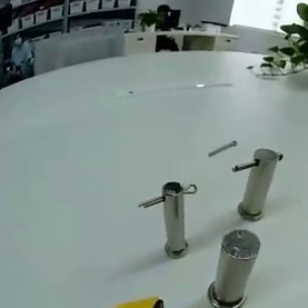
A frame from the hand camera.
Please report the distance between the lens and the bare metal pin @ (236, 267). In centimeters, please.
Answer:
Looks like 10.0 centimeters.
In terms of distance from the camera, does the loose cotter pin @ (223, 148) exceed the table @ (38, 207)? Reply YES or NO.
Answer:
YES
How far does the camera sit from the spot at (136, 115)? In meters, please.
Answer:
0.402 meters from the camera.
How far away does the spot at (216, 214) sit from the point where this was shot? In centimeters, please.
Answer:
Its depth is about 20.3 centimeters.
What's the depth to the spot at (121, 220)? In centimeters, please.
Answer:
20.7 centimeters.
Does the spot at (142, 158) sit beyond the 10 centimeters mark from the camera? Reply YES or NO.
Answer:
YES
